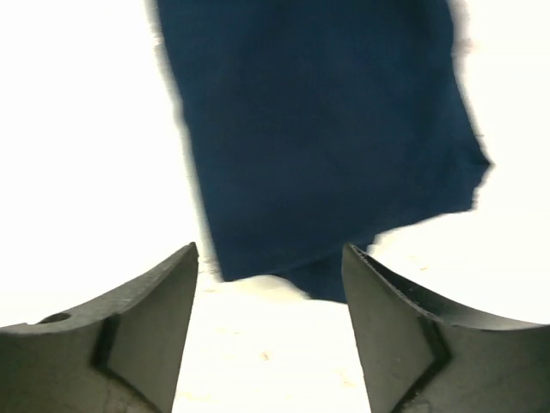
Let me know the depth of the point at (412,320). Use millimeters. No need to be exact.
Answer:
Roughly 76 mm.
Let me know the depth of the point at (427,24). Use millimeters. No need to be exact.
Answer:
Roughly 214 mm.
Let me know the depth of the point at (90,52). Use millimeters. No need to be exact.
Answer:
Roughly 214 mm.
Let me know the depth of the point at (216,350). Use millimeters. No need to be exact.
Answer:
Roughly 278 mm.
Let me know the depth of the point at (56,124). Use millimeters. No need to be exact.
Answer:
Roughly 219 mm.
Let me know the depth of the point at (360,33). Use millimeters. No need to be exact.
Answer:
Roughly 217 mm.
Measure the point at (412,320) to the point at (56,124), straight line. Use millimeters. No need to be exact.
Answer:
Roughly 239 mm.
